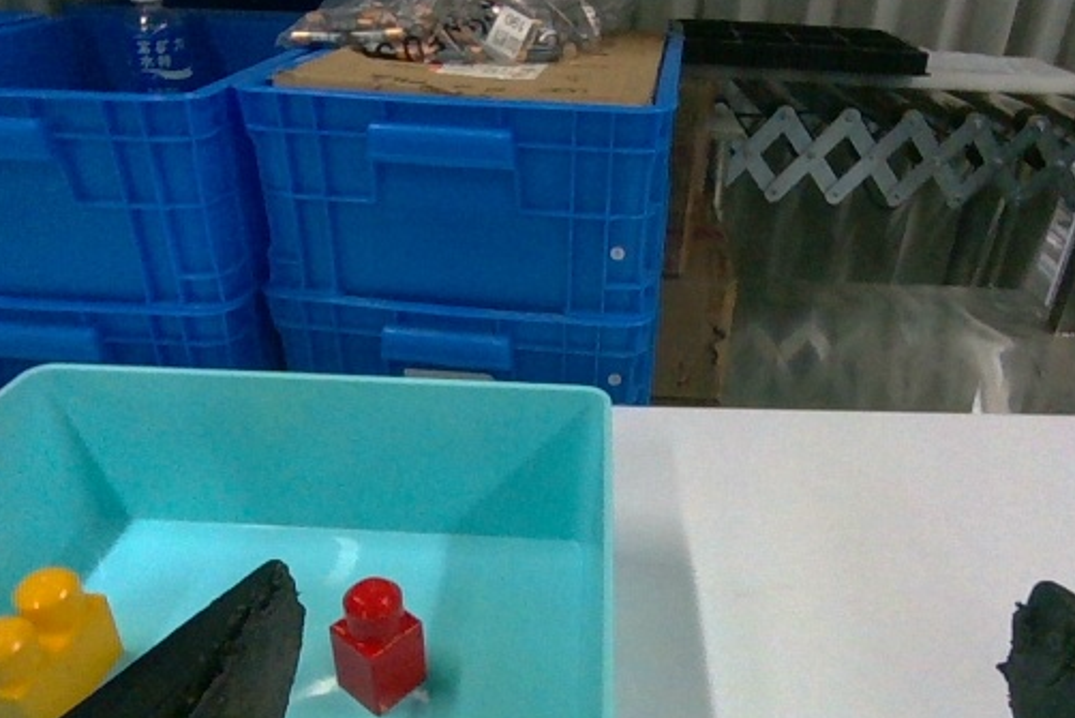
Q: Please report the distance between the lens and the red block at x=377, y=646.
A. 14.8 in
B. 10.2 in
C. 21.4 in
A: A. 14.8 in
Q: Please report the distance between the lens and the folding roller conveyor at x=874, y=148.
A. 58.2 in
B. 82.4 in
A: A. 58.2 in
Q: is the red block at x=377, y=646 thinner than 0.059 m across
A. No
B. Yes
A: B. Yes
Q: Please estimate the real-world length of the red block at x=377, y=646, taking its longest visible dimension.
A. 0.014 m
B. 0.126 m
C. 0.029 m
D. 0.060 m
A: D. 0.060 m
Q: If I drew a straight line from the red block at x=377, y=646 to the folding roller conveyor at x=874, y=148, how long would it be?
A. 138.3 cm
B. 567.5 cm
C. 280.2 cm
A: A. 138.3 cm
